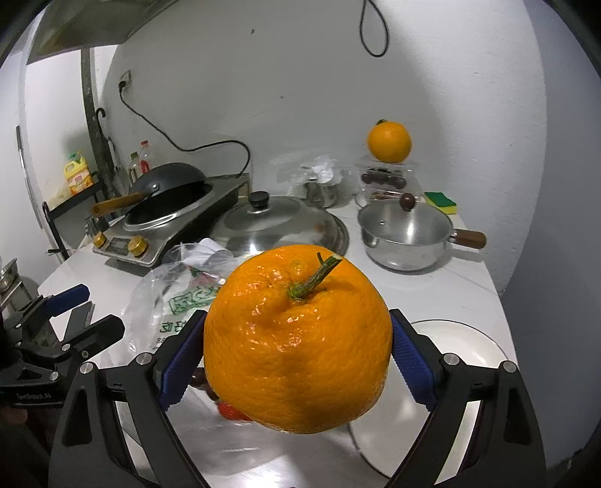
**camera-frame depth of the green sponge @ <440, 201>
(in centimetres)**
50.2

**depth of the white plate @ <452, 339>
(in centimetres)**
20.4

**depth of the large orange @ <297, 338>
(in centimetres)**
7.2

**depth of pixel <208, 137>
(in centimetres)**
68.4

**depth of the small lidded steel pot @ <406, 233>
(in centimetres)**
36.6

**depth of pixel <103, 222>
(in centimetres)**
60.4

